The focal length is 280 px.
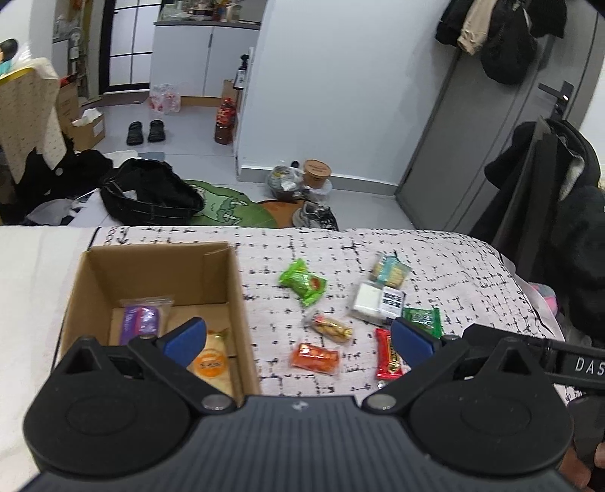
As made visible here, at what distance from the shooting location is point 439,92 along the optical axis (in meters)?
1.169

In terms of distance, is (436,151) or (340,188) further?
(340,188)

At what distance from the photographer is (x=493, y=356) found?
0.070 meters

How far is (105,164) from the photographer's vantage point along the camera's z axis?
1077 millimetres

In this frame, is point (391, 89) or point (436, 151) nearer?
point (391, 89)

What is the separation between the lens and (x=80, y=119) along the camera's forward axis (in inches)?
46.72

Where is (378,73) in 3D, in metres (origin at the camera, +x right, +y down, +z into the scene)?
(0.373, -0.837, 1.089)

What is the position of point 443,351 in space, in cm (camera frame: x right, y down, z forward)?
(4.8, 3.3, 8.1)

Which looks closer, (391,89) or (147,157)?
(391,89)

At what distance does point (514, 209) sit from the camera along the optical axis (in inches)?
19.97

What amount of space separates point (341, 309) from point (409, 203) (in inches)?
52.19

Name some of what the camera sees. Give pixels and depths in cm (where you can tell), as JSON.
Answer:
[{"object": "purple packet", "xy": [139, 322], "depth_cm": 24.1}, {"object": "cardboard box", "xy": [235, 303]}, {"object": "orange label", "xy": [214, 365], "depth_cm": 23.7}]

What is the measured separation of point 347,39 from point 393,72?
0.284m

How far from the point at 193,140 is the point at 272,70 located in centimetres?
77.0

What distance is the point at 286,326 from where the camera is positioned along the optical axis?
327 millimetres

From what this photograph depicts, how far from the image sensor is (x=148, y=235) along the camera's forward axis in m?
0.367

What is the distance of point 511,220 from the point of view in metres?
0.515

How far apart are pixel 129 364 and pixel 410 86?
150.4 centimetres
